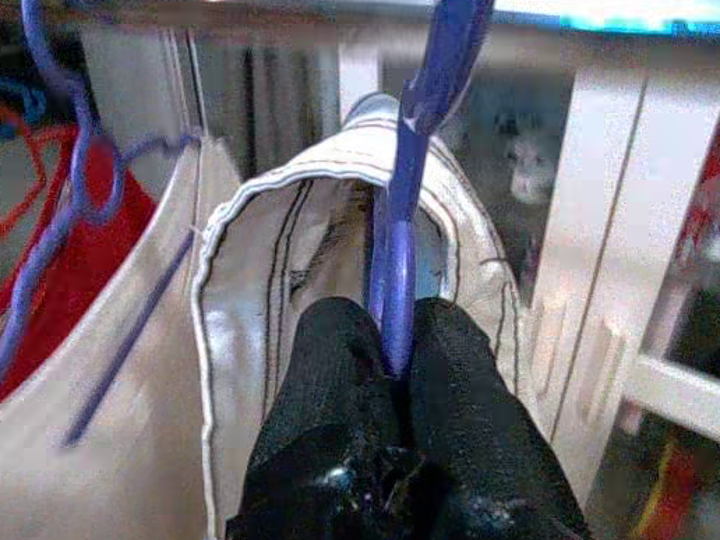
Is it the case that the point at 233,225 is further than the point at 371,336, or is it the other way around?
the point at 233,225

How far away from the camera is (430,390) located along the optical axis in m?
0.07

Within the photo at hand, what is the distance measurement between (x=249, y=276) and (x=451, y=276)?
2.33 inches

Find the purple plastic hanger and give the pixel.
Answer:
[427,117]

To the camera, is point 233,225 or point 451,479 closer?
point 451,479

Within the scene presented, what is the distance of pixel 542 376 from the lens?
2.367ft

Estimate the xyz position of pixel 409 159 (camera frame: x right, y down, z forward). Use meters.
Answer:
(0.008, -0.017, 0.087)

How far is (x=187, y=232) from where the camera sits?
319mm

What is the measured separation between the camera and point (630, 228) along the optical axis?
580 millimetres

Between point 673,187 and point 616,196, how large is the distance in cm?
5.1

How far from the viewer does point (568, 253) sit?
2.076 feet

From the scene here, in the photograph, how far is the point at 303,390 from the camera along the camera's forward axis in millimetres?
70

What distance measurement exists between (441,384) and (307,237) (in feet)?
0.29

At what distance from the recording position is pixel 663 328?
2.064 ft

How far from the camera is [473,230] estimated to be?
126 millimetres

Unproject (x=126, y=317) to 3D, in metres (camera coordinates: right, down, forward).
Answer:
(-0.110, 0.022, 0.262)

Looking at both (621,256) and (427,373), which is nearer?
(427,373)

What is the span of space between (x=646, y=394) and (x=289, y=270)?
2.014ft
